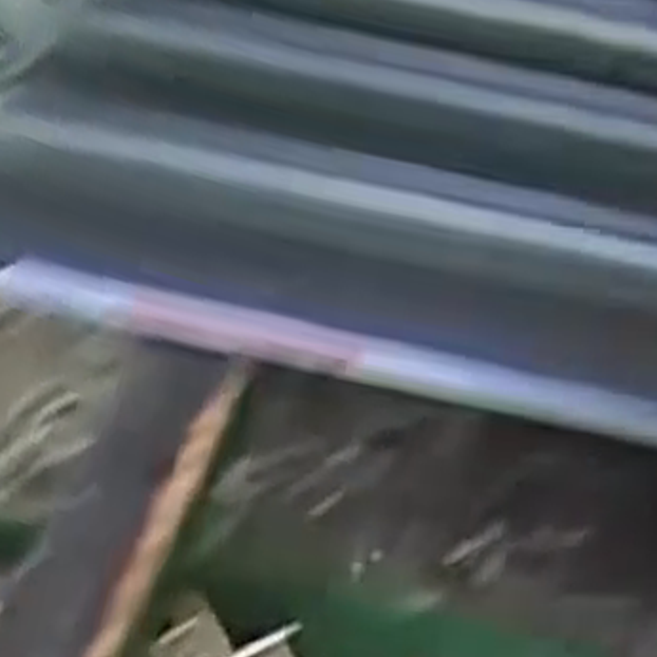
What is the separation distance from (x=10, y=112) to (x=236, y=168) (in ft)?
0.384

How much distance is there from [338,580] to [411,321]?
222 mm

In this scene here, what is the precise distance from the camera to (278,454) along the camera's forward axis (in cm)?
84.4

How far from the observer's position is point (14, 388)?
2.983 feet

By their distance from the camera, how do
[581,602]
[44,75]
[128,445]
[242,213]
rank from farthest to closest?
[581,602]
[44,75]
[242,213]
[128,445]

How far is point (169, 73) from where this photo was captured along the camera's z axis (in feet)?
2.361

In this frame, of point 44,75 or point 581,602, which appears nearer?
point 44,75

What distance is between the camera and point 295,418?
83.5 centimetres

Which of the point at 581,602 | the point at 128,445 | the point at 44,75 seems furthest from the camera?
the point at 581,602

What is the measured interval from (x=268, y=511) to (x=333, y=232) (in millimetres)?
230

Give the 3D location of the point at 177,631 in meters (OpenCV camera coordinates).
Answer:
(-0.072, 0.145, 0.688)

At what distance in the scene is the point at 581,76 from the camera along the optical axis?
66.1cm

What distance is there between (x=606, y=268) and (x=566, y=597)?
0.264m

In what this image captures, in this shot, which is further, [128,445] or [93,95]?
[93,95]

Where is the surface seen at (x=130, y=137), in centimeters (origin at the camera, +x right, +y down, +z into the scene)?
(-8.6, -8.2, 65.0)

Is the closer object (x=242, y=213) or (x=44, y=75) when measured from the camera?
(x=242, y=213)

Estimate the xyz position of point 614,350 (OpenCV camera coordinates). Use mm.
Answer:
(120, 9, 603)

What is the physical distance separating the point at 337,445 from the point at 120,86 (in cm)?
25.3

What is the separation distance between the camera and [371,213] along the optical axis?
63.0 centimetres

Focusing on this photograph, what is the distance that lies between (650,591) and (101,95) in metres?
0.396

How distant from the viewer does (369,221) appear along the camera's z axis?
63.3 cm

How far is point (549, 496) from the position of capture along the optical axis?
2.828 ft

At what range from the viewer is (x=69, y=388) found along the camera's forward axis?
909mm
